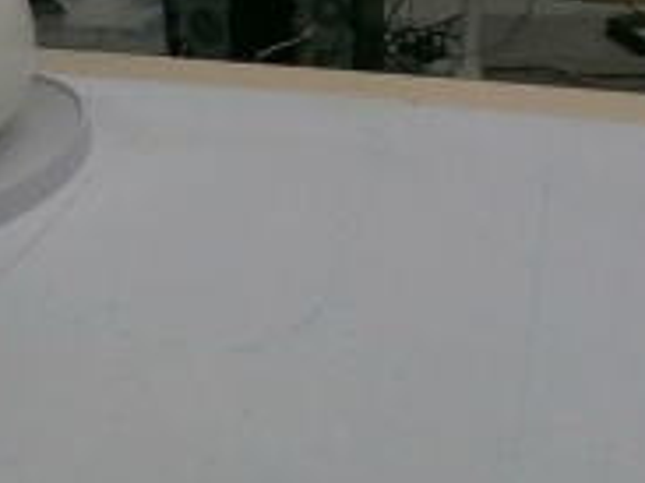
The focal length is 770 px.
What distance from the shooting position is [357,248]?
305 millimetres

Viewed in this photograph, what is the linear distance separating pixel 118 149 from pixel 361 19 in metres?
1.502

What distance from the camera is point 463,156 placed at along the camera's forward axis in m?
0.363

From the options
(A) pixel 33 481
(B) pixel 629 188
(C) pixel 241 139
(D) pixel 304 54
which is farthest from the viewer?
(D) pixel 304 54

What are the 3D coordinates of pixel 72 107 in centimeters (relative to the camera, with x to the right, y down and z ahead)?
(-13.0, -6.9, 38.9)

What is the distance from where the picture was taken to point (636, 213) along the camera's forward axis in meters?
0.322

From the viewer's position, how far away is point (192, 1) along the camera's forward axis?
1618 mm

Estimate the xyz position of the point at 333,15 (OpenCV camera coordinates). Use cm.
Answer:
(1.9, -50.6, 174.8)

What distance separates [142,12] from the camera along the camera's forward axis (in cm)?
261.3

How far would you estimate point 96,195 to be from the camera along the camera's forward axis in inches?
13.55

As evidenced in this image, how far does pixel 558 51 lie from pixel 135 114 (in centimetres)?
188.7

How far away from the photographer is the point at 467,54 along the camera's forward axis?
6.074ft

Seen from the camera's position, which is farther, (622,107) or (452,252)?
(622,107)

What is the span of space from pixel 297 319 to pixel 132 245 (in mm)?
85

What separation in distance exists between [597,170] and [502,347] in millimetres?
126

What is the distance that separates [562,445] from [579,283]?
0.078 m

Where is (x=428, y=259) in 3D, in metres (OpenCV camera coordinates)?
(0.040, 0.007, 0.298)

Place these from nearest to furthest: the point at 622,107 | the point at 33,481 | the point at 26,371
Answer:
the point at 33,481
the point at 26,371
the point at 622,107

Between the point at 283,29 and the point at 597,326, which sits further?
the point at 283,29

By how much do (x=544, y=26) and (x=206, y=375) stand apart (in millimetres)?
2202

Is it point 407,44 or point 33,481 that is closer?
point 33,481

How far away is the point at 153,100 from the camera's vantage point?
426 millimetres

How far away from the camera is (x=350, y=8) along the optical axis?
172.8 cm
